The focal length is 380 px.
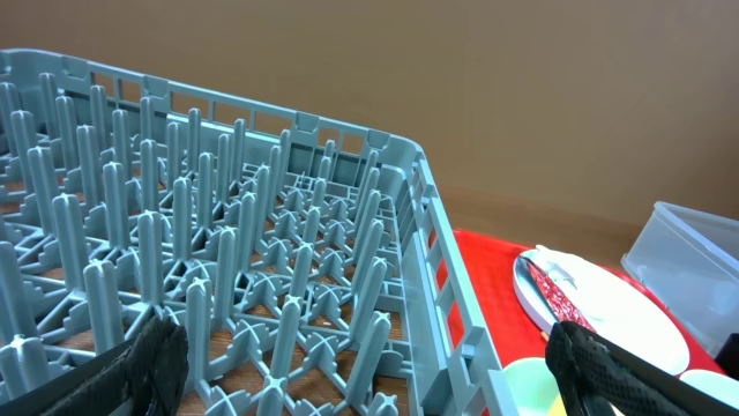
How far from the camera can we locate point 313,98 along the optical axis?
57.2cm

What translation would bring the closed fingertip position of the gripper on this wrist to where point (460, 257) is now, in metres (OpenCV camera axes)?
(0.067, 0.002, 0.183)

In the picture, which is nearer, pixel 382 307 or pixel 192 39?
pixel 382 307

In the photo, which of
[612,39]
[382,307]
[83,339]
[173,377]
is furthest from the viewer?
[612,39]

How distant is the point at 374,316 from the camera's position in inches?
8.63

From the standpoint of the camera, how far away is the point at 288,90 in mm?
564

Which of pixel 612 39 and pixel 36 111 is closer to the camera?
pixel 36 111

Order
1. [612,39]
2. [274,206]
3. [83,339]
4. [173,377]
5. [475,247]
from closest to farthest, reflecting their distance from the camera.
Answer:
1. [173,377]
2. [83,339]
3. [274,206]
4. [475,247]
5. [612,39]

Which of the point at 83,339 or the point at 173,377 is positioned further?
the point at 83,339

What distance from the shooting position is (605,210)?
0.709 m

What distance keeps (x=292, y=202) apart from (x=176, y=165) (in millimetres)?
130

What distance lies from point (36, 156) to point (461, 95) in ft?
1.681

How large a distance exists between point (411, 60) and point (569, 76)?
9.79 inches

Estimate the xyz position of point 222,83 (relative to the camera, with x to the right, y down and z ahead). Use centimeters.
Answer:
(-22.0, -18.6, 55.4)

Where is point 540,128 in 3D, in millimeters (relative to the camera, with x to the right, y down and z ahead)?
(281, -132, 616)

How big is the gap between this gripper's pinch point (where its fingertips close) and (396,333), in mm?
245

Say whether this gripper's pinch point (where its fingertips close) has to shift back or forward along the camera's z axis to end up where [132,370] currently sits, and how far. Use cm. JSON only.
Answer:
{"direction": "back", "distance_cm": 2.1}

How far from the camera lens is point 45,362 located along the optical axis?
164mm

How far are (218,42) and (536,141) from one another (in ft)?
1.698

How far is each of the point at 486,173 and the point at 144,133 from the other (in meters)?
0.518

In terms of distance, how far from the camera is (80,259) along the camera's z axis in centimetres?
25.5

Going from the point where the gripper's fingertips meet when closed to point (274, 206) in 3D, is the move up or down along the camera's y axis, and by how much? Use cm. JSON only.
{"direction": "up", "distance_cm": 3.7}

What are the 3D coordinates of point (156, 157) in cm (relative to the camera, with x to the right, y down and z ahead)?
(-19.9, -4.8, 34.6)

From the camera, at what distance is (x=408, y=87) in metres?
0.569

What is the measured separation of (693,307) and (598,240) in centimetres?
18.1

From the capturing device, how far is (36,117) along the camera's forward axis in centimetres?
42.7

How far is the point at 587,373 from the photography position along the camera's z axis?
0.079m
